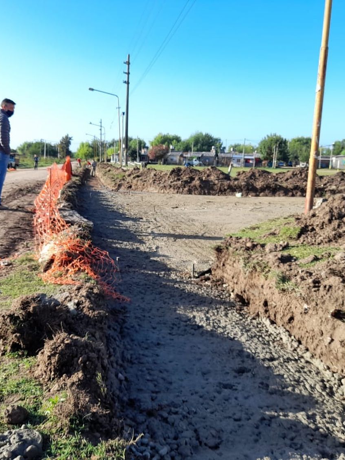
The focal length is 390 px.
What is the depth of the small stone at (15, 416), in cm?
205.7
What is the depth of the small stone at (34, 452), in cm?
181.5
